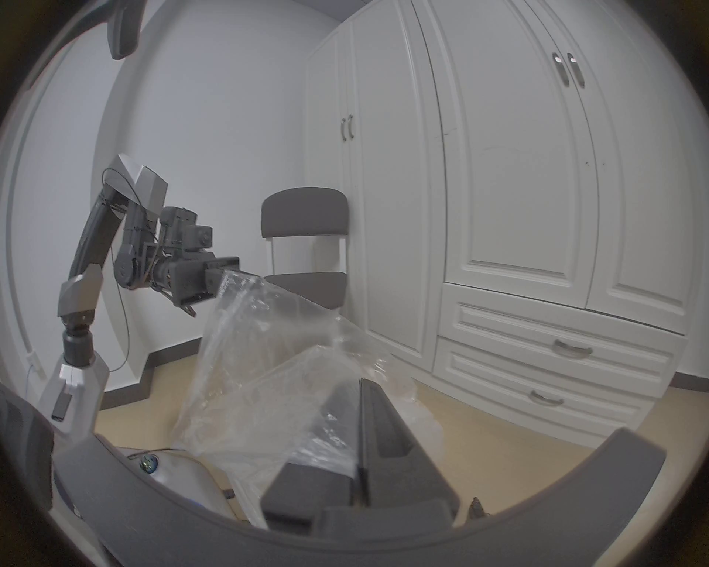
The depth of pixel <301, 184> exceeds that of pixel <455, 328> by 0.499 m.
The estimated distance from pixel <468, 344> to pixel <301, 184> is 1.153 m.
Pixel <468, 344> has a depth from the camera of 0.526 m.
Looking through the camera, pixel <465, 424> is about 0.495 m away.
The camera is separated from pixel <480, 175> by 0.402 m.
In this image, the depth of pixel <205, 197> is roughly 0.800 m.
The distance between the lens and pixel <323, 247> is 0.990 m.
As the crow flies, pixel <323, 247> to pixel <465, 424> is 0.982 m.
